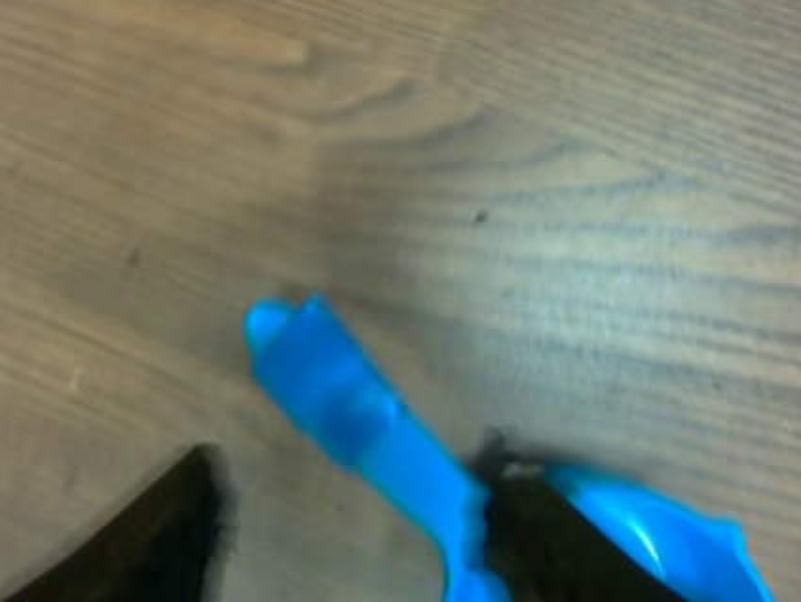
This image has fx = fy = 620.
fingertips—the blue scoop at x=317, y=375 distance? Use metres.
The gap between the jaw tips and the blue scoop at x=317, y=375 is about 0.12 metres.

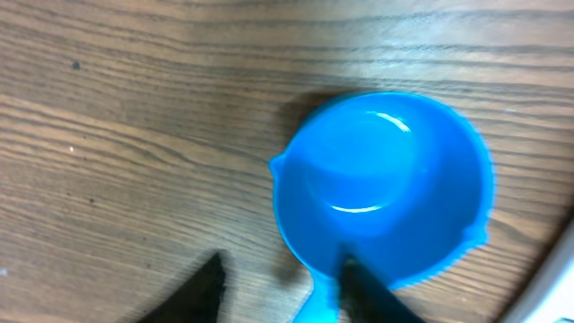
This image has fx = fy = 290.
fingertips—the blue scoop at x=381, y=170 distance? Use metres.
The gap between the jaw tips and the blue scoop at x=381, y=170 is about 0.08 metres.

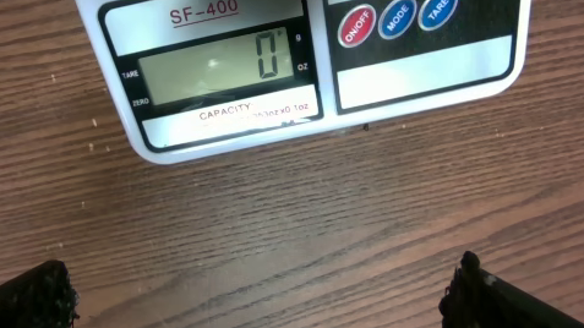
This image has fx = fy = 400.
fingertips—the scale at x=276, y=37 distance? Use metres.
The gap between the jaw tips and the scale at x=276, y=37 is about 0.08 metres.

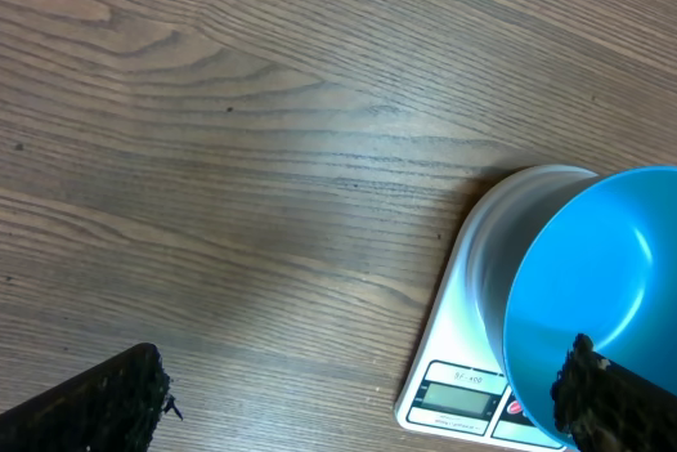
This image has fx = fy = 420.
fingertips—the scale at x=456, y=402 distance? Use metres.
The gap between the jaw tips and the scale at x=456, y=402 is about 0.25 metres.

